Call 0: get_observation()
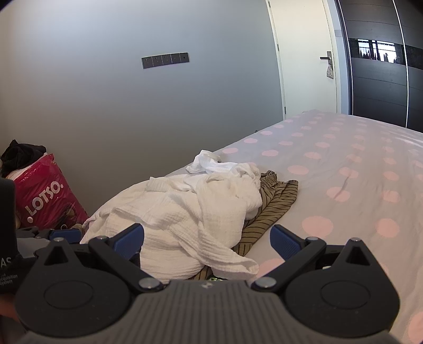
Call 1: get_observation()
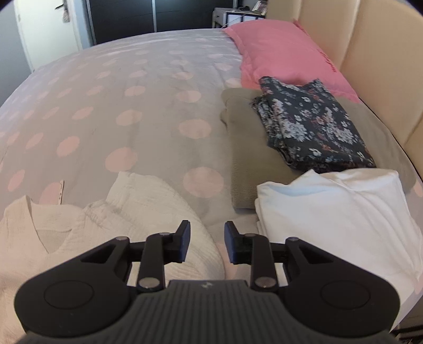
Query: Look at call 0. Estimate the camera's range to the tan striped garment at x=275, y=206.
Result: The tan striped garment at x=275, y=206 appears at a camera distance of 0.449 meters.
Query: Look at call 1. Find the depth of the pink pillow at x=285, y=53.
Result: Relative to the camera, the pink pillow at x=285, y=53 sits at a depth of 0.599 meters.
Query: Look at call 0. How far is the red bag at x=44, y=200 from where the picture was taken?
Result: The picture puts the red bag at x=44, y=200 at a depth of 0.795 meters.
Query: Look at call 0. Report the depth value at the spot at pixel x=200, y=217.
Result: The camera is separated from the spot at pixel x=200, y=217 by 0.361 meters.
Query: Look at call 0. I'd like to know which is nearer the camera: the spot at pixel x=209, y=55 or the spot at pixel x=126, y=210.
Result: In the comparison between the spot at pixel x=209, y=55 and the spot at pixel x=126, y=210, the closer to the camera is the spot at pixel x=126, y=210.
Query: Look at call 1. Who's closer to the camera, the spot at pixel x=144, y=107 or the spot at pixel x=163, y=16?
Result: In the comparison between the spot at pixel x=144, y=107 and the spot at pixel x=163, y=16, the closer to the camera is the spot at pixel x=144, y=107.
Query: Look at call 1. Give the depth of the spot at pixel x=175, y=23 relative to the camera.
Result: The spot at pixel x=175, y=23 is at a depth of 1.757 meters.
